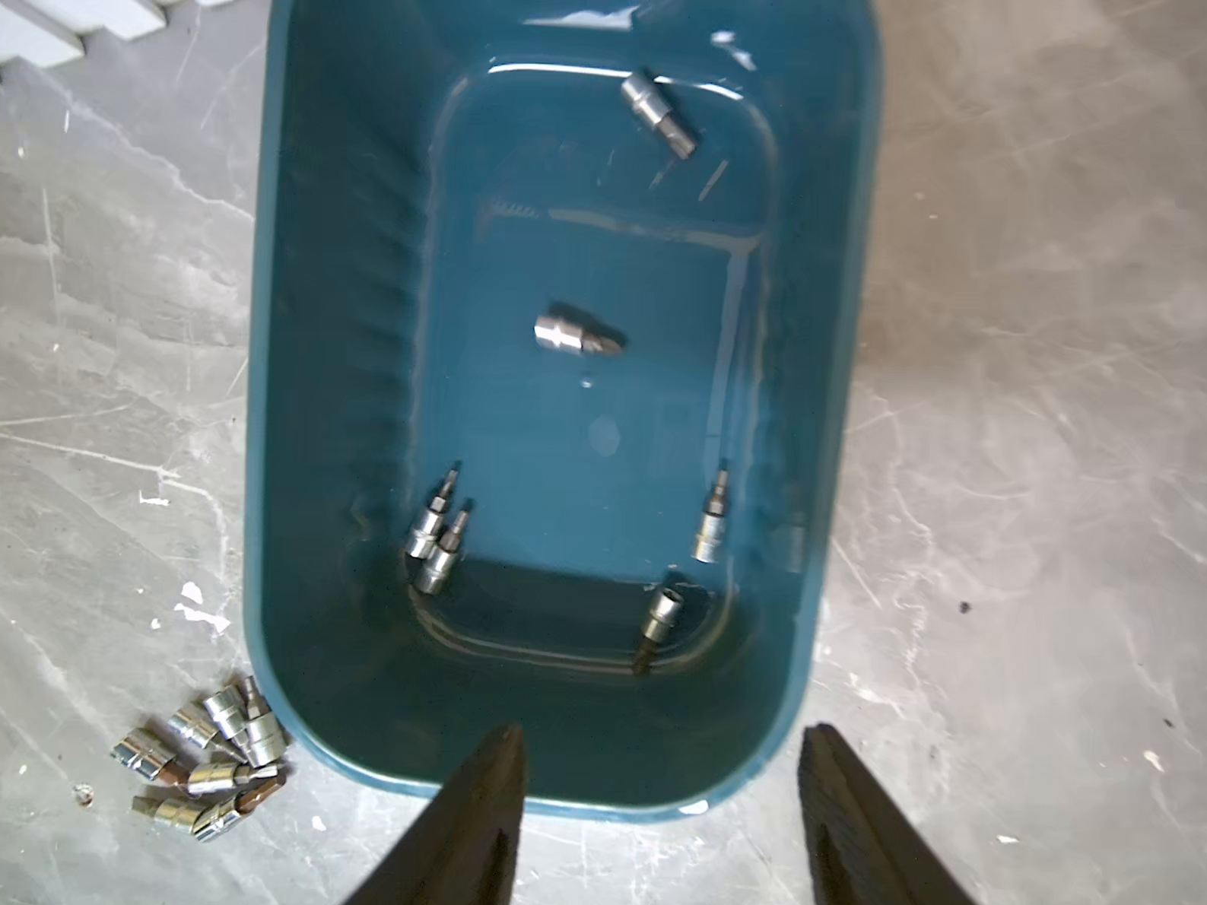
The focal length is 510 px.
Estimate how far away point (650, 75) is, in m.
0.19
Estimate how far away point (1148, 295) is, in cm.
20.2
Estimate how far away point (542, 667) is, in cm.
20.9
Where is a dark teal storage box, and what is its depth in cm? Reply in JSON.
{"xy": [468, 188], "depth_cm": 19.9}
